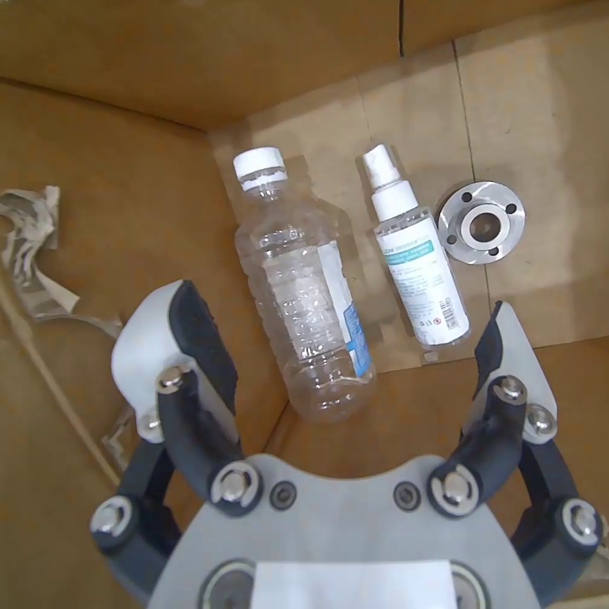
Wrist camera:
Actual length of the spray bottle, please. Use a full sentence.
The object referred to as the spray bottle is roughly 135 mm long.
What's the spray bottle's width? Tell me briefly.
The width of the spray bottle is 36 mm.
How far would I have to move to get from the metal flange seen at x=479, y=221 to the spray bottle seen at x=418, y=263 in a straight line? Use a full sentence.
From the metal flange to the spray bottle it is 57 mm.
